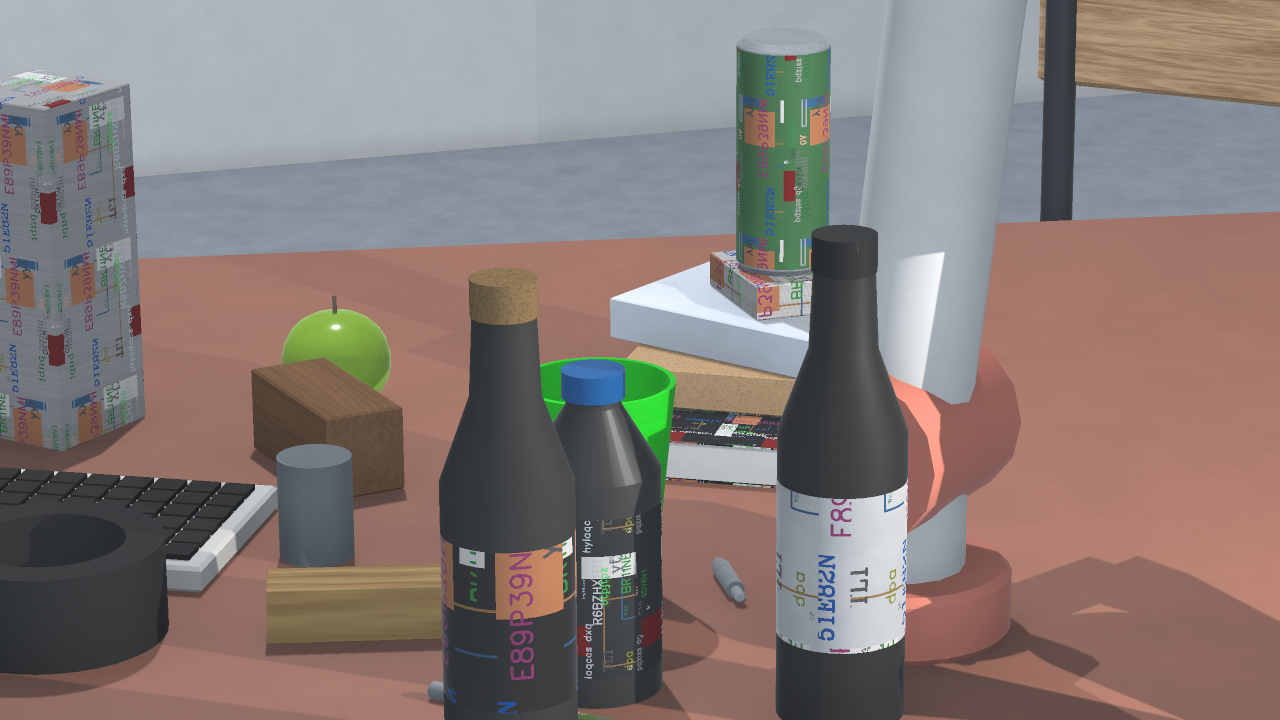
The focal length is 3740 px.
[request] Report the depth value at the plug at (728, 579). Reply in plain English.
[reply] The depth of the plug at (728, 579) is 1.89 meters.
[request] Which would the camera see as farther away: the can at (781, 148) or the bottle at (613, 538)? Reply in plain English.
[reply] Ranking the can at (781, 148) and the bottle at (613, 538) by depth, the farther comes out as the can.
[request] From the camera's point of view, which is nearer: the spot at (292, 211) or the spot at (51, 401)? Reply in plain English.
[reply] The spot at (292, 211) and the spot at (51, 401) differ in depth, and the closer of them is the spot at (51, 401).
